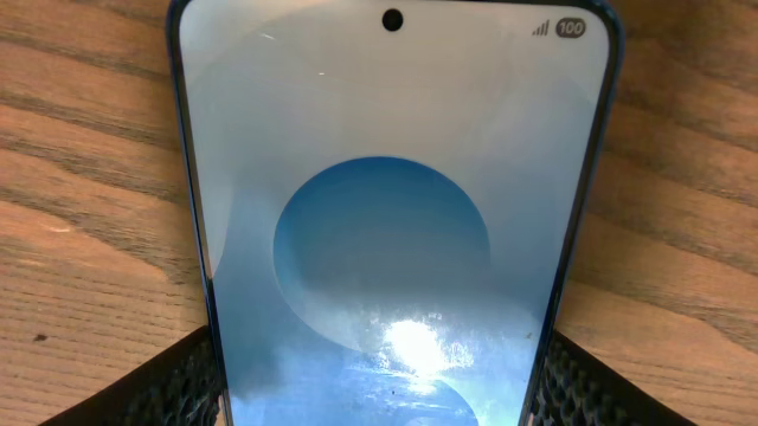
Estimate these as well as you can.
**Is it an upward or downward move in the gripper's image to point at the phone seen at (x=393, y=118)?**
up

